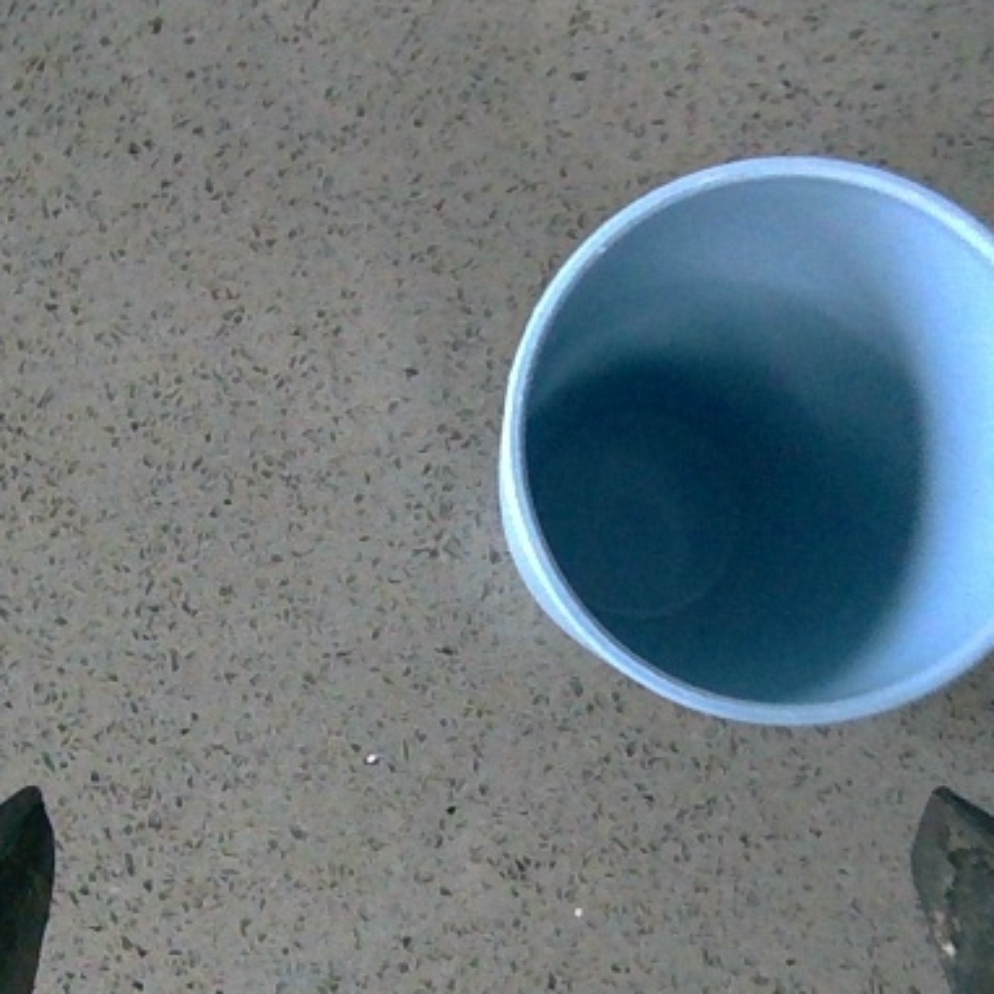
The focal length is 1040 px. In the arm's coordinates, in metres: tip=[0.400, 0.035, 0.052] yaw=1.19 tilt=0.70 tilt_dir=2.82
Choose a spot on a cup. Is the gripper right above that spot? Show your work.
Cup: pixel (792, 425)
Going straight down, the gripper lands at: (435, 804)
Offset right in the picture ≈ 0.071 m
Offset up in the picture ≈ 0.077 m
Picture right, in the arm's axes = (cos(yaw), sin(yaw)) = (cos(1.19), sin(1.19)) = (0.372, 0.928)
Picture up, in the arm's axes = (-sin(yaw), cos(yaw)) = (-0.928, 0.372)
Move = offset right × picture right + offset up × picture up = 0.071 × (0.372, 0.928) + 0.077 × (-0.928, 0.372) = (-0.045, 0.095) m
Target = tip + move = (0.400, 0.035) + (-0.045, 0.095) = (0.355, 0.130) m
Distance to move = √((-0.045)² + 0.095²) = 0.105 m
Lined up (within 0.02 m)? 0.105 ≥ 0.02, so no
